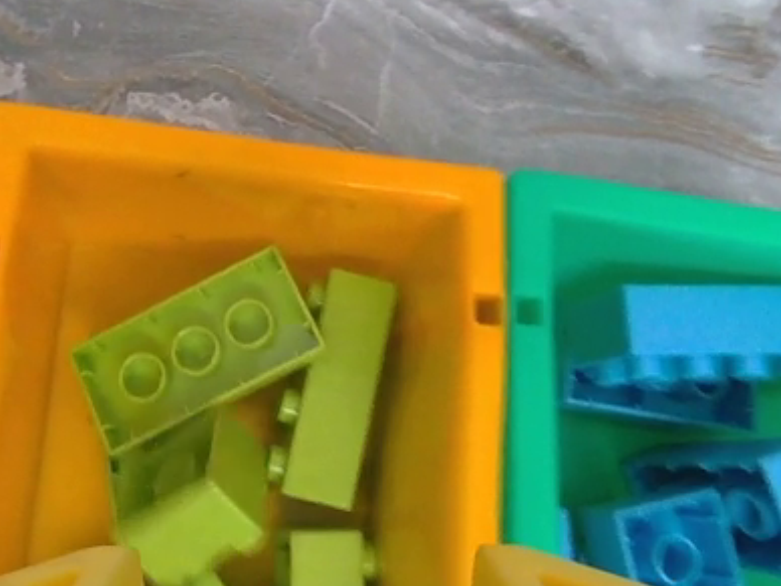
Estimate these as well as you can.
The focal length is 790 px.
Am I right that the lime green plastic brick located at <238, 331> is wider than 16 millimetres? Format: JSON
Answer:
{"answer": true}
Report the longest visible dimension of the lime green plastic brick located at <238, 331>. Measure in millimeters. Roughly is fine. Format: JSON
Answer:
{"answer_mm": 63}
Estimate how far the light blue rectangular plastic brick located at <641, 333> lies from the lime green plastic brick located at <238, 331> in the physical scene. Measure in millimeters. Roughly is fine. Format: JSON
Answer:
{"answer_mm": 106}
Tell me the distance between the camera and the light blue rectangular plastic brick located at <641, 333>. Measure in millimeters. Roughly is fine. Format: JSON
Answer:
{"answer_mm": 207}
